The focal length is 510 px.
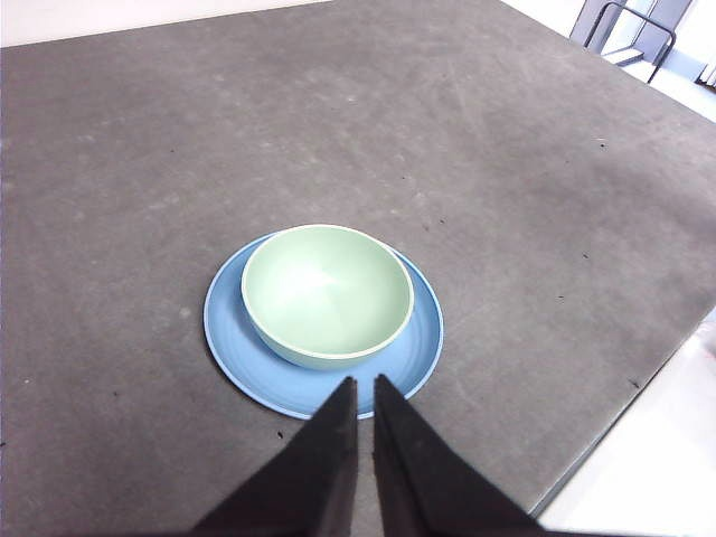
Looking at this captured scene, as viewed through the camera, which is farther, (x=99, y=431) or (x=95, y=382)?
(x=95, y=382)

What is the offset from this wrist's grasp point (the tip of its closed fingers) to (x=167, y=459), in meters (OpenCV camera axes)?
(-0.137, 0.101, 0.227)

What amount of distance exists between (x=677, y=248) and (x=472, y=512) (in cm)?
65.2

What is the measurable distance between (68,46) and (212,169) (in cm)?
31.1

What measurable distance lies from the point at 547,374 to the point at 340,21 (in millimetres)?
700

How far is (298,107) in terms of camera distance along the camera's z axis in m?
0.674

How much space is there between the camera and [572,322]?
50.0cm

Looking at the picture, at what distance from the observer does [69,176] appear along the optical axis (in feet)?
1.694

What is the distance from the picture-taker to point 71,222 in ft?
1.564

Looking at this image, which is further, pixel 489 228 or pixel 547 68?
pixel 547 68

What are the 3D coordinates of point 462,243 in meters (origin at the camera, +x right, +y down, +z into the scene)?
(0.104, -0.028, 0.549)

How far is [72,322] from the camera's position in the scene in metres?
0.407

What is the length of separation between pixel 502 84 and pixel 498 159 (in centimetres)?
21.9

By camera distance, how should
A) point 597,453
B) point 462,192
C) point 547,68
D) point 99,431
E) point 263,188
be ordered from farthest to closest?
point 547,68, point 462,192, point 263,188, point 597,453, point 99,431

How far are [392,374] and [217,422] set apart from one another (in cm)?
14.0

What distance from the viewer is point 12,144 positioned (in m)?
0.532

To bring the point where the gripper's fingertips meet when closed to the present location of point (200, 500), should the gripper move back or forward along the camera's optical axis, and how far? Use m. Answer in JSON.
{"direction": "forward", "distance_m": 0.213}

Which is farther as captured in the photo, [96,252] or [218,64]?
[218,64]

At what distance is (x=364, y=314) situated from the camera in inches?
17.71

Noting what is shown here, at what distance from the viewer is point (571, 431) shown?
1.380 feet

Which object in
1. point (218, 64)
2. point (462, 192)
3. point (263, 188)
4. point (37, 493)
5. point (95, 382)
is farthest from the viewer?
point (218, 64)

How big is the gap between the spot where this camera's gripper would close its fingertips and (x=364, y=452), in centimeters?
27.6

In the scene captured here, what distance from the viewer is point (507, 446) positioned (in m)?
0.401

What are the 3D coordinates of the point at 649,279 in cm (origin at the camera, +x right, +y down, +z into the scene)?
(31.3, 1.1, 56.6)

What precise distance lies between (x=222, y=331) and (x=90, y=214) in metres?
0.191

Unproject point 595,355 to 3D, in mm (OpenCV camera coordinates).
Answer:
(215, 81, 479)

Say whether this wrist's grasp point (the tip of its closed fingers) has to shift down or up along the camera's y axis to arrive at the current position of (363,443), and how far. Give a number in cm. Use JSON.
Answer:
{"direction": "down", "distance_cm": 10.2}
